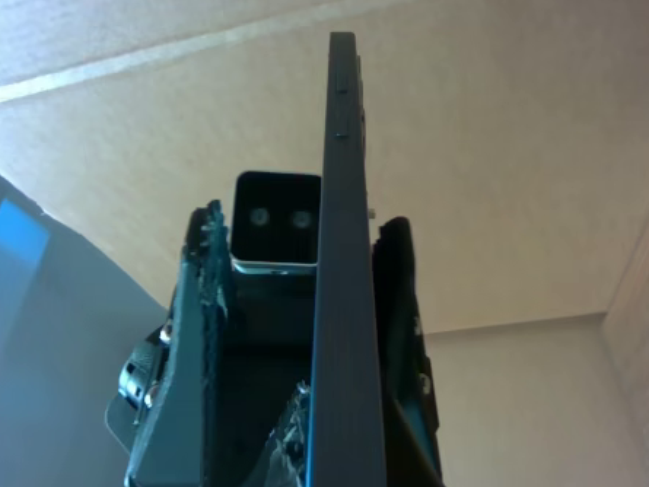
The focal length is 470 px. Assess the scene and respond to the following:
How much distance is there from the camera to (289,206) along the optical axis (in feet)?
0.686

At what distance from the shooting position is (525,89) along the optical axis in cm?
45.0

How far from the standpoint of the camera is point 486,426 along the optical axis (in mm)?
874

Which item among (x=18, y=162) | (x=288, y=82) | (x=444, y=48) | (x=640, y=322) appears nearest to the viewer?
(x=444, y=48)

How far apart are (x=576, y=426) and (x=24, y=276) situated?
7.014 feet

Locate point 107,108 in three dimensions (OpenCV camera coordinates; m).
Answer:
(-0.212, -0.133, 0.478)

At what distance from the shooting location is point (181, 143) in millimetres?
515

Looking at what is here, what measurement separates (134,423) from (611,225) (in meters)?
0.633

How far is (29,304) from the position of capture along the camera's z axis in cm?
204.6

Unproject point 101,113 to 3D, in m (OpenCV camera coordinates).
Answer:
(-0.219, -0.129, 0.481)

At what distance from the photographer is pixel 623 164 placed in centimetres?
52.7

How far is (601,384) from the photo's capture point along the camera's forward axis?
85.6 cm

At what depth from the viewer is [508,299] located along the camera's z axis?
0.802 m

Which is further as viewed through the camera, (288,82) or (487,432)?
(487,432)

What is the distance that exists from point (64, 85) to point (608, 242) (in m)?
0.701

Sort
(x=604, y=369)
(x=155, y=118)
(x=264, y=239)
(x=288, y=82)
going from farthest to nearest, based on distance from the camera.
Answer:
(x=604, y=369) → (x=155, y=118) → (x=288, y=82) → (x=264, y=239)

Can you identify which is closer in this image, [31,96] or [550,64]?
[550,64]

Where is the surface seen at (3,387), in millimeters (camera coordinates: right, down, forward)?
(-1230, 553, 1906)

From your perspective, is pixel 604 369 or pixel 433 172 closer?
pixel 433 172

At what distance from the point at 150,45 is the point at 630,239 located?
2.168 feet

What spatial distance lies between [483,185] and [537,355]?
509mm

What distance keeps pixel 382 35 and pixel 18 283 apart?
2134 millimetres

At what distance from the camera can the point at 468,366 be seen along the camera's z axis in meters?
0.931
